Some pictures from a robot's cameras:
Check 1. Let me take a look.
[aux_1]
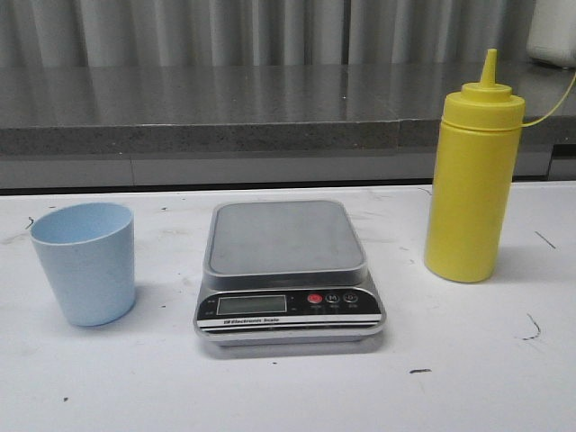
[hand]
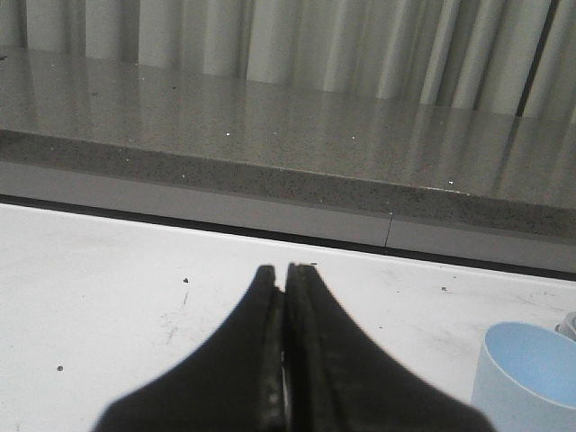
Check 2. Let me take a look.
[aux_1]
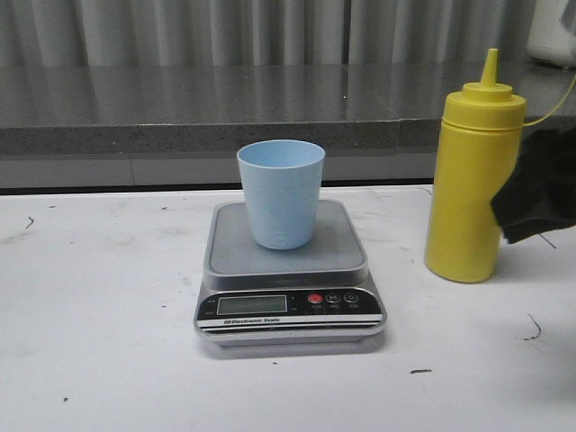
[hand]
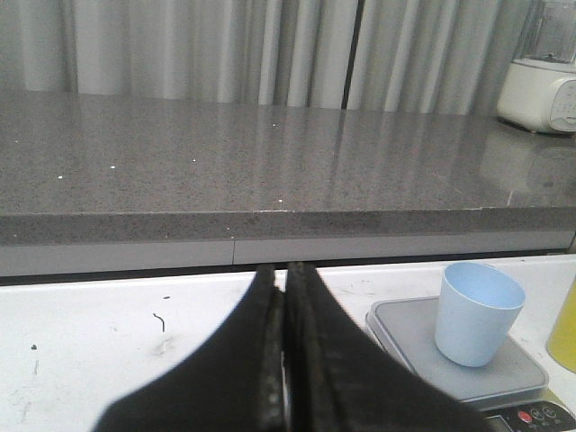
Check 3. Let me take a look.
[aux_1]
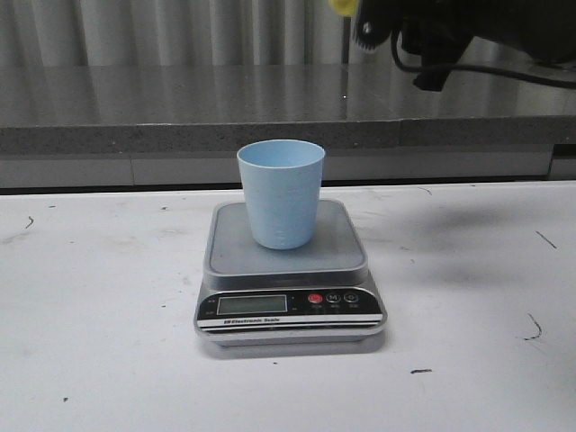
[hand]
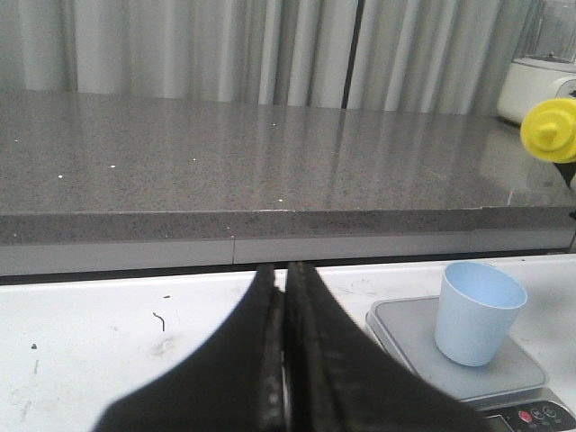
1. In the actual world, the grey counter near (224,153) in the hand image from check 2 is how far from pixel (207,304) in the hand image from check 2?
0.321 m
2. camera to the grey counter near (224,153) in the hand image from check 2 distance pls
0.790 m
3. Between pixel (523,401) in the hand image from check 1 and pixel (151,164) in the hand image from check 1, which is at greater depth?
pixel (151,164) in the hand image from check 1
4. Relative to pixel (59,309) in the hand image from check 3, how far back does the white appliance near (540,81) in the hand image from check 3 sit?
0.641 m
